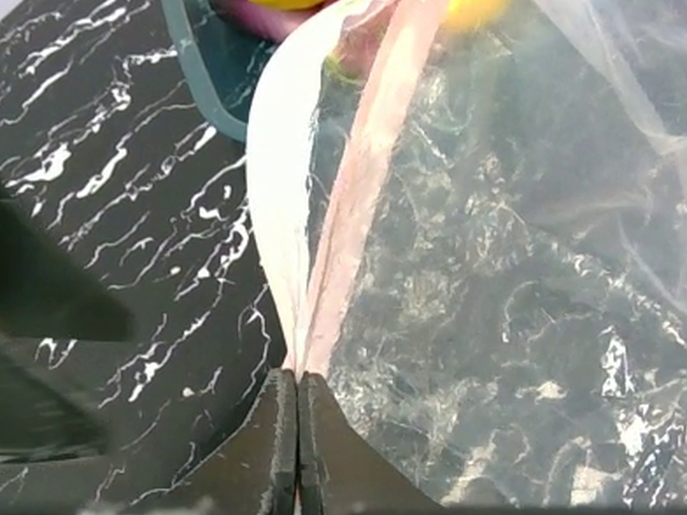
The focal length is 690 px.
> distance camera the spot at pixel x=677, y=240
0.362 metres.
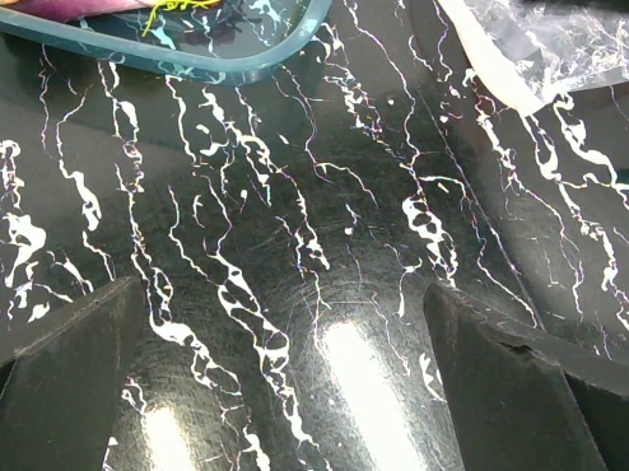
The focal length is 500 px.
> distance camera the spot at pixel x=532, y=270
0.415 metres.
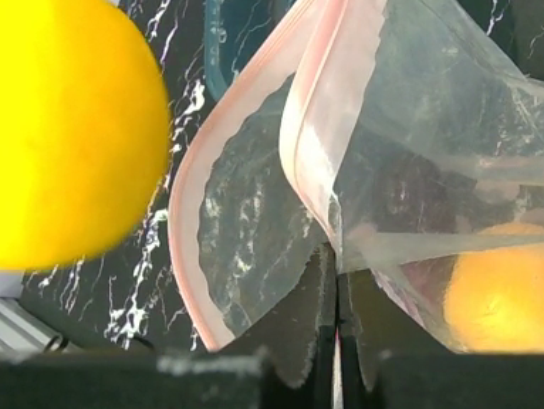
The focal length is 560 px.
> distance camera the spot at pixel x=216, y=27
0.649 metres.
